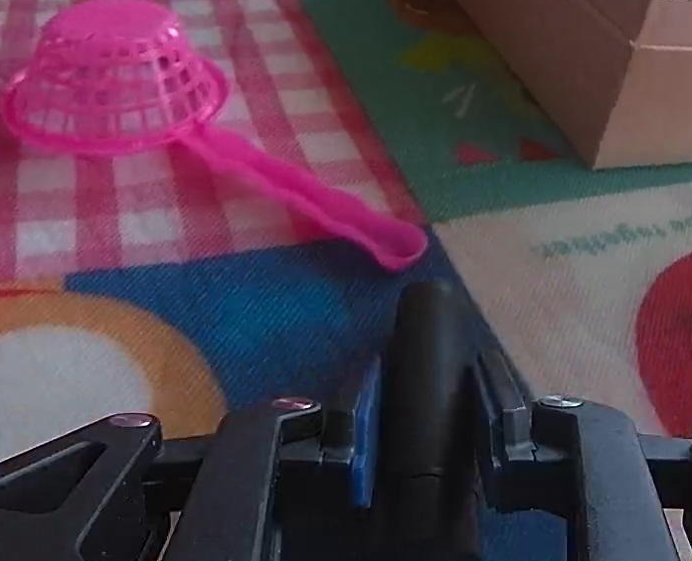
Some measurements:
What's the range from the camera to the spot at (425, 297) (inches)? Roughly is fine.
It's roughly 6 in from the lens.
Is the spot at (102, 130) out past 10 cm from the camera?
Yes
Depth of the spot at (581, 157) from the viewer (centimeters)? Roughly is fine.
About 25 cm.
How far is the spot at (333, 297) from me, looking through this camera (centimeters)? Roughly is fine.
20 cm or so.
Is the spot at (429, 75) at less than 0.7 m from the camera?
Yes
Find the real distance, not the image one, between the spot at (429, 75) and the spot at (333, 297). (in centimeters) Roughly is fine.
roughly 13 cm
